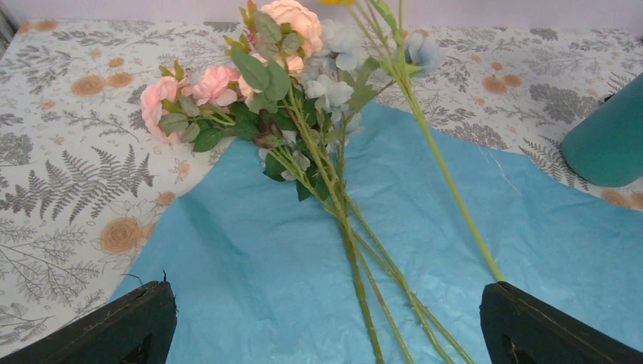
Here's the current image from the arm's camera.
1. How far in front of the end effector tip, along its axis, is the blue paper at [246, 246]? Use a full sentence.
In the gripper's forward direction, the gap from the tips to the blue paper measures 0.211 metres.
2. left or right to line up w/ the blue paper? Use a full sentence.
The blue paper is positioned to the gripper's left.
